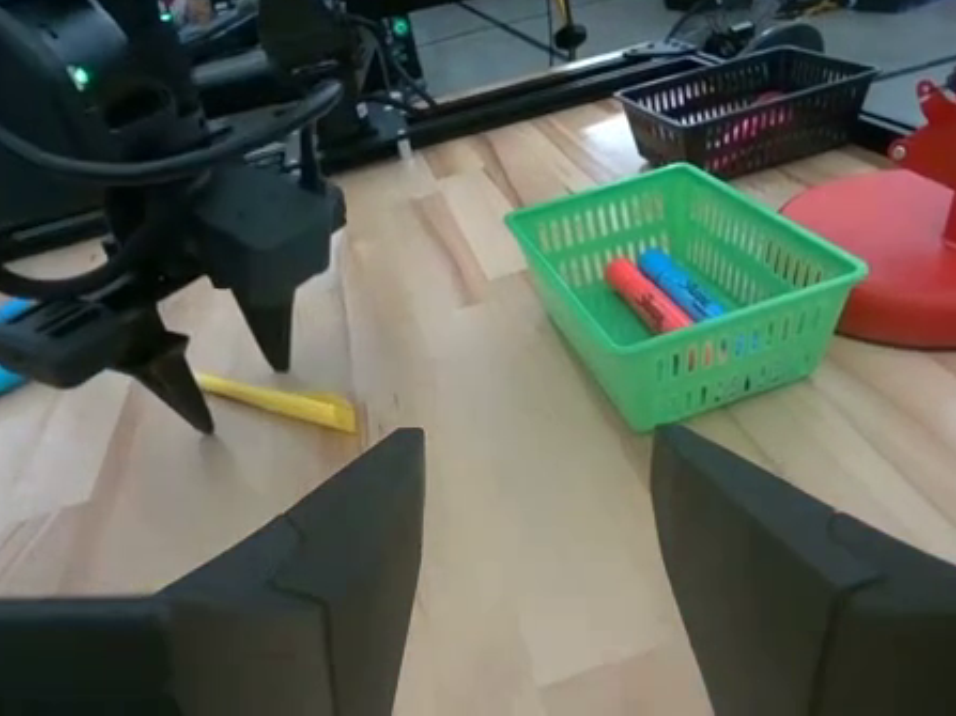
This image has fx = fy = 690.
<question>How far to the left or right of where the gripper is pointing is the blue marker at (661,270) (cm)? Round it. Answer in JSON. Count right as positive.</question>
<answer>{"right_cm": 9}</answer>
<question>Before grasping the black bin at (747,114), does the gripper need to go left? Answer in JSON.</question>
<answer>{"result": false}</answer>
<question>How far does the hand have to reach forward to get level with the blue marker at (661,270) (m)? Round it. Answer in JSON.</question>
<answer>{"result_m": 0.27}</answer>
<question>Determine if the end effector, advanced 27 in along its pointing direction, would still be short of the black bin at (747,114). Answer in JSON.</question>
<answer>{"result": false}</answer>
